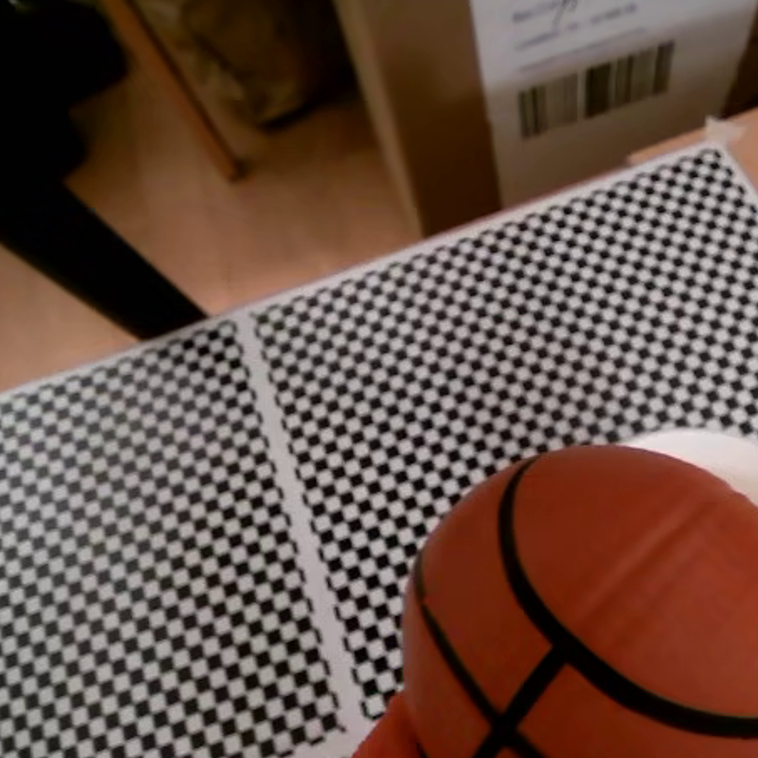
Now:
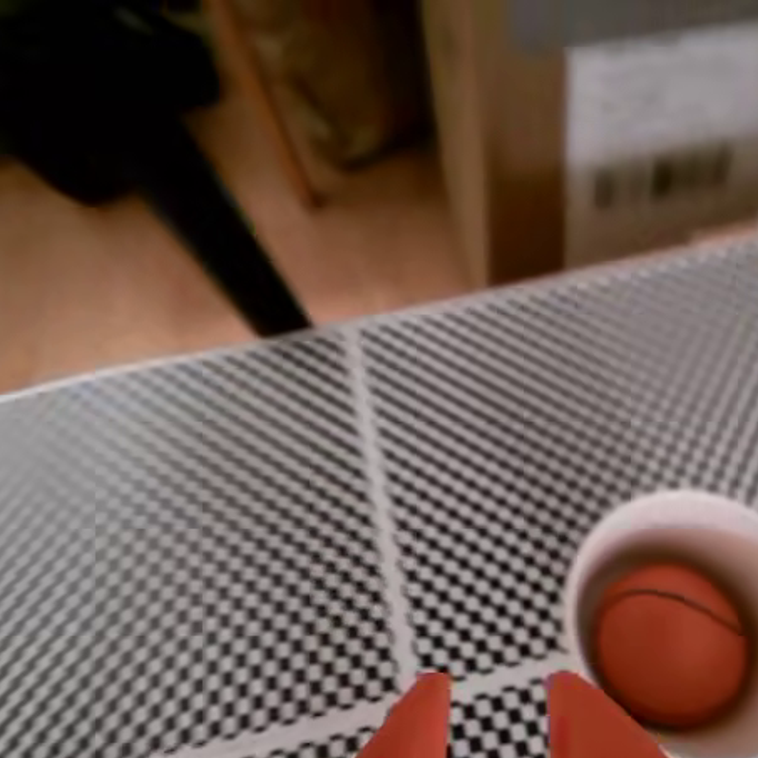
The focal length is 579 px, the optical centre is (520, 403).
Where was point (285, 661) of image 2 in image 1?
[193, 703]
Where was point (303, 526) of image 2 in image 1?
[198, 543]
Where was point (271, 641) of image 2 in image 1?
[174, 682]
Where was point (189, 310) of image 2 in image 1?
hidden
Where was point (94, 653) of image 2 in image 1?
out of view
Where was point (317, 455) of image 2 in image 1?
[207, 462]
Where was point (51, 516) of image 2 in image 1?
out of view
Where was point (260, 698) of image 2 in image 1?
[171, 748]
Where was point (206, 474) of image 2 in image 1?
[80, 502]
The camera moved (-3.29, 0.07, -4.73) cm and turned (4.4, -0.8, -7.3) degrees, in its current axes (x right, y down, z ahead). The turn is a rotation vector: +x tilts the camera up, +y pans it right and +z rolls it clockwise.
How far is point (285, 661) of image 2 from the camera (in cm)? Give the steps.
Same point in image 1: (193, 703)
Lens distortion: small
Without the rotation = (193, 703) rotated by (-4.4, 0.8, 7.3) degrees = (151, 713)
Disparity in x = 151 − 285 = -134 px
Pixels from centre = 151 − 520 = -369 px
Depth = (focal length × move right − pixels from centre × move ahead) ÷ disparity = (579 × (-3.29) − (-369) × (-4.73)) ÷ (-134) = (-1904.91 − 1745.37) ÷ (-134) = -3650.28 ÷ (-134) = 27.2 cm
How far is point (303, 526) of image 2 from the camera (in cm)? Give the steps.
Same point in image 1: (198, 543)
Lens distortion: small
Without the rotation = (198, 543) rotated by (-4.4, 0.8, 7.3) degrees = (184, 547)
Disparity in x = 184 − 303 = -119 px
Pixels from centre = 184 − 520 = -336 px
Depth = (focal length × move right − pixels from centre × move ahead) ÷ disparity = (579 × (-3.29) − (-336) × (-4.73)) ÷ (-119) = (-1904.91 − 1589.28) ÷ (-119) = -3494.19 ÷ (-119) = 29.4 cm
